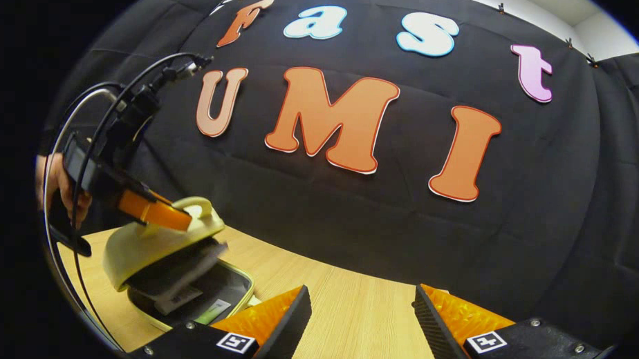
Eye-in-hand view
<question>closer one? the wooden table @ (344,357) / the point at (503,154)</question>
<answer>Closer: the wooden table @ (344,357)</answer>
<question>Can you tell how far the point at (294,63) is from the camera in centimetres?</question>
<answer>Roughly 60.7 cm from the viewpoint.</answer>
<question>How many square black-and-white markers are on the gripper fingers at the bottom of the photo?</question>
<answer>Two markers</answer>
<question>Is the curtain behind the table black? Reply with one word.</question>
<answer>Yes</answer>
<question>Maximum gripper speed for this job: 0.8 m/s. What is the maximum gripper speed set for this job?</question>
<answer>0.8 m/s</answer>
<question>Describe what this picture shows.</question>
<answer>A wide-angle view from a gripper shows a wooden table with a pale yellow lidded container being held open by another gripper, in front of a black curtain with colourful letters.</answer>
